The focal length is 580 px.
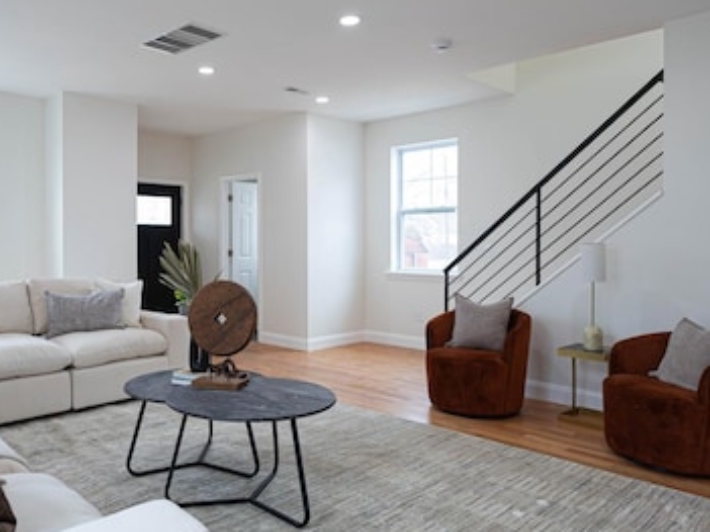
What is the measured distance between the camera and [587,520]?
2.68 metres

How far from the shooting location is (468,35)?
4.19 m

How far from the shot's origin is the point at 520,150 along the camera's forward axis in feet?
19.4

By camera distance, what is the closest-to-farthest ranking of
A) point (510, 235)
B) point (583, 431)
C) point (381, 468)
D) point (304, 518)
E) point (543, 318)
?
1. point (304, 518)
2. point (381, 468)
3. point (583, 431)
4. point (543, 318)
5. point (510, 235)

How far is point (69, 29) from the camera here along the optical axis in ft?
12.2

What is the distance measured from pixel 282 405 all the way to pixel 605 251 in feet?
9.32

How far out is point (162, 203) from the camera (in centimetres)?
754

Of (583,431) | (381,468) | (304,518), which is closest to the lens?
(304,518)

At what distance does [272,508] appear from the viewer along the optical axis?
101 inches

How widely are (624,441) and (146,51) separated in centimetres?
411

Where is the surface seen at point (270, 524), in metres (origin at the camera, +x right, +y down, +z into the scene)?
(-0.37, 1.09, 2.45)

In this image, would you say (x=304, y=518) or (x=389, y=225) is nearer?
(x=304, y=518)

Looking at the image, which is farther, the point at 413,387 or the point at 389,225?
the point at 389,225

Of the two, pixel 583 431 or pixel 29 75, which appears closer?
pixel 583 431

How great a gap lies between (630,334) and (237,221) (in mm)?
4666

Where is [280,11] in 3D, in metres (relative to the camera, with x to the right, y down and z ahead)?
(-0.49, -1.63, 3.61)

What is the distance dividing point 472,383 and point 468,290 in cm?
232

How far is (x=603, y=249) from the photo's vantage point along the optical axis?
169 inches

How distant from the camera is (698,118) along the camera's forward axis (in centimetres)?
398

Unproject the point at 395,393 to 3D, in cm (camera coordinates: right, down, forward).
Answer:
(29, 101, 474)

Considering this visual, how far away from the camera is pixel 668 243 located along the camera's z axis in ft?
13.5

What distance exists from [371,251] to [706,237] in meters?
3.72

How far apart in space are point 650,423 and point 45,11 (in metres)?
4.29
